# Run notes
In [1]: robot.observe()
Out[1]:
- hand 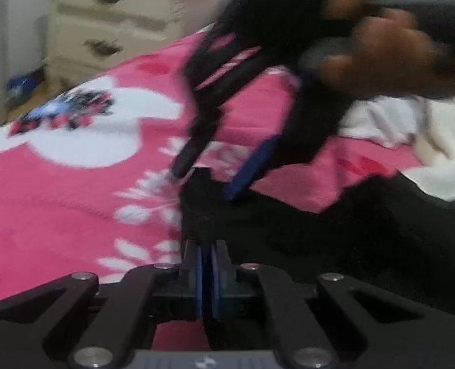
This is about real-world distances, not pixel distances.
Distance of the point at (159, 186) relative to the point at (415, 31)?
Approximately 8.3 inches.
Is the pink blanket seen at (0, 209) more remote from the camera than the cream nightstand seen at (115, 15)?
No
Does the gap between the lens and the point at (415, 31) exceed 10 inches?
No
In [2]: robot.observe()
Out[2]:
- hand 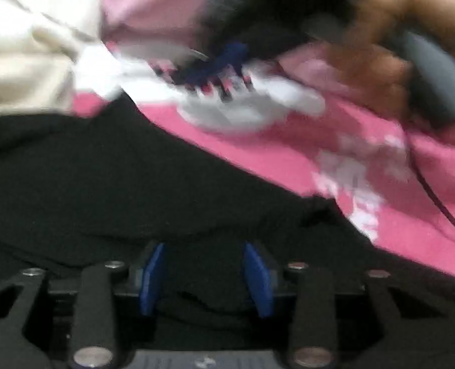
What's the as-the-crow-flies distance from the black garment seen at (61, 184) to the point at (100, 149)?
Estimated: 1.6 inches.
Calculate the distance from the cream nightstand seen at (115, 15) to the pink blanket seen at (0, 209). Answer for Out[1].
That's roughly 42.0 inches.
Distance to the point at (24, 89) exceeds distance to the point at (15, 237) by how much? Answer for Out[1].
by 40.4 inches
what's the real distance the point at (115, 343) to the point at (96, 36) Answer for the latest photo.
Somewhere around 15.4 inches.
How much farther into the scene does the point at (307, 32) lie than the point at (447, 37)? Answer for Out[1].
Roughly 2.4 inches farther from the camera.
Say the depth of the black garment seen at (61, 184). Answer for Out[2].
About 7.5 inches from the camera.
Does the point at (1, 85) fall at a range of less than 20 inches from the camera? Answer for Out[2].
Yes
